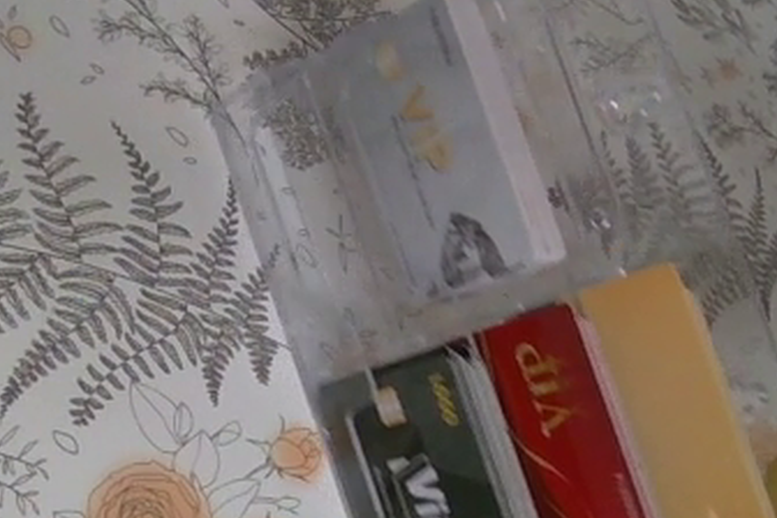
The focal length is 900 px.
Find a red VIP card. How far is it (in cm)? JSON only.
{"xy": [597, 516], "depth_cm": 27.0}
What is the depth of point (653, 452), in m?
0.263
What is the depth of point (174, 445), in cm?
28.4
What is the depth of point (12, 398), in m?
0.265
